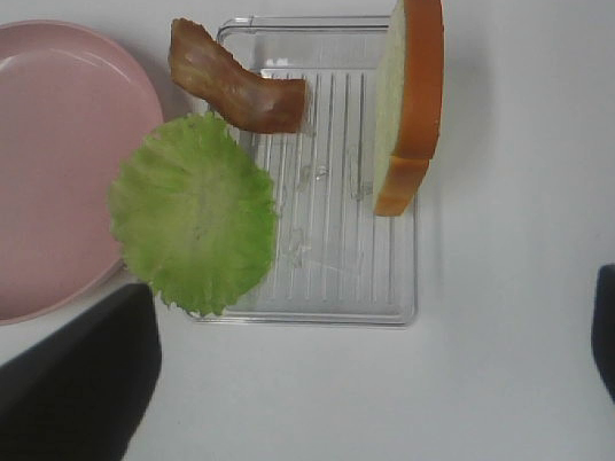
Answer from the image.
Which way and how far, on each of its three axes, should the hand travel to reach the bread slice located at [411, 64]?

Right: 0.9 in, up: 0.9 in, forward: 6.3 in

